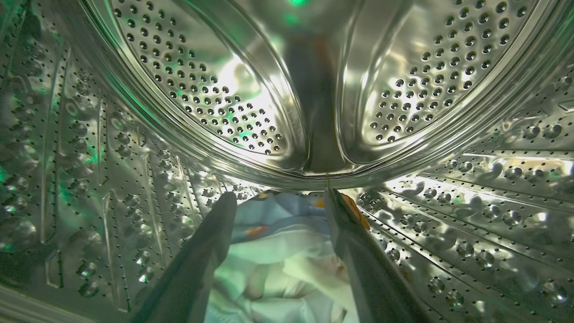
Of the surface at (454, 115) and the surface at (424, 58), which is a longer way from the camera?

the surface at (454, 115)

What is the distance between the camera and the surface at (477, 85), in cm?

23.2 cm

Find the depth of the surface at (449, 138). [cm]

26.3 cm

Could you work out the distance between the surface at (423, 47) and the surface at (449, 138), in cm?

11.6 cm

